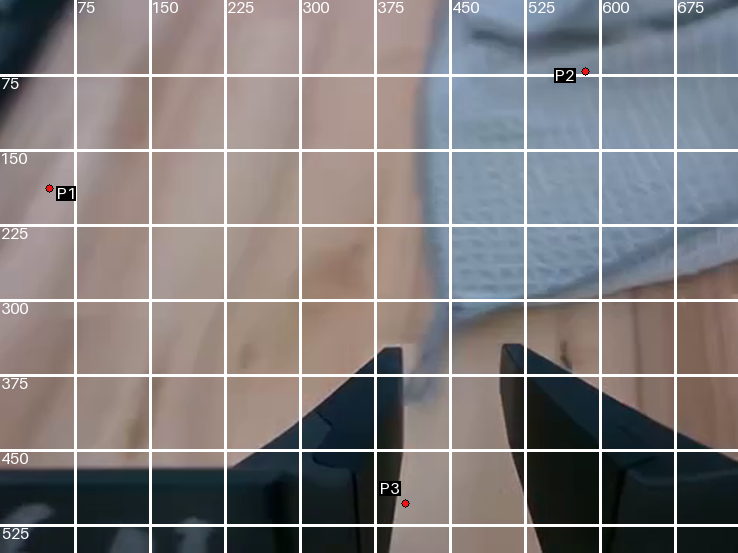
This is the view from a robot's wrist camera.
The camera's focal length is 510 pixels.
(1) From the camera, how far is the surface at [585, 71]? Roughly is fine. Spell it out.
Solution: nine inches
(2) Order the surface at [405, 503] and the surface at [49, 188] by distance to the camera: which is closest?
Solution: the surface at [405, 503]
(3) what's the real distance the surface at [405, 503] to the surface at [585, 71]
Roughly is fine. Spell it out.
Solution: eight inches
